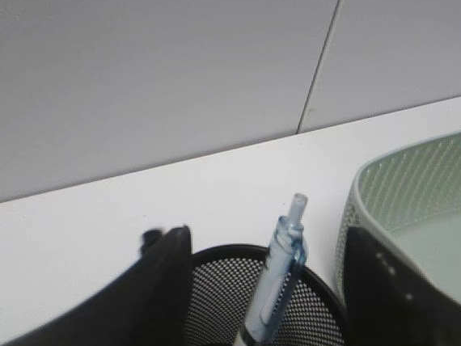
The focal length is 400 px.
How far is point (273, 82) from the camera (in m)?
0.33
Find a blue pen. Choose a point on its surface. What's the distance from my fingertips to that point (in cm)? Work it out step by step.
Where the fingertips would meet: at (268, 265), depth ~ 12.0 cm
Blue pen: at (279, 289), depth ~ 15.8 cm
Forward = object depth - fingertip depth = 15.8 - 12.0 = 3.8 cm
Right of the fingertips ~ 0.5 cm
Down from the fingertips ~ 2.1 cm
Distance = sqrt(forward**2 + right**2 + down**2) = sqrt(3.8**2 + 0.5**2 + 2.1**2) = 4.4 cm
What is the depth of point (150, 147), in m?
0.31
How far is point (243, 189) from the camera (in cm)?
32.1
